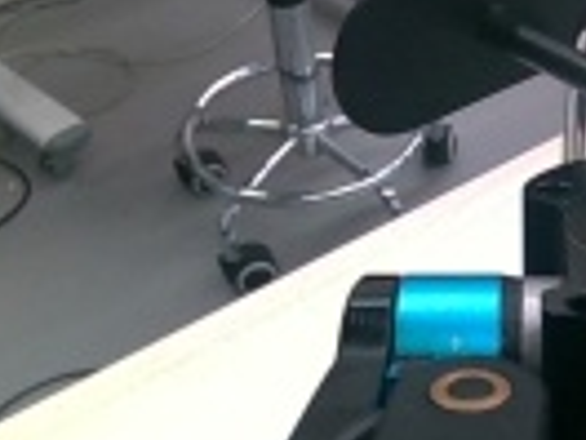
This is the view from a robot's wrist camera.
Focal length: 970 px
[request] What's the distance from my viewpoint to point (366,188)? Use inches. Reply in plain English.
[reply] In this image, the depth of point (366,188) is roughly 53.3 in.
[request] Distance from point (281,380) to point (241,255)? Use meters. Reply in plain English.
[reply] Between point (241,255) and point (281,380), the distance is 0.932 m.
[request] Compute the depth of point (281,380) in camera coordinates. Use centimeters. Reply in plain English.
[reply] In this image, the depth of point (281,380) is roughly 35.1 cm.
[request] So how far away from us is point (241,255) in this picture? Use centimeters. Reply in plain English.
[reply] Seen from the camera, point (241,255) lies at a depth of 128.2 cm.
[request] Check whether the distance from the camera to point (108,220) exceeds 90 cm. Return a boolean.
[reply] true
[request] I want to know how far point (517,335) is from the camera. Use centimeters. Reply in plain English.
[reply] Seen from the camera, point (517,335) lies at a depth of 8.7 cm.
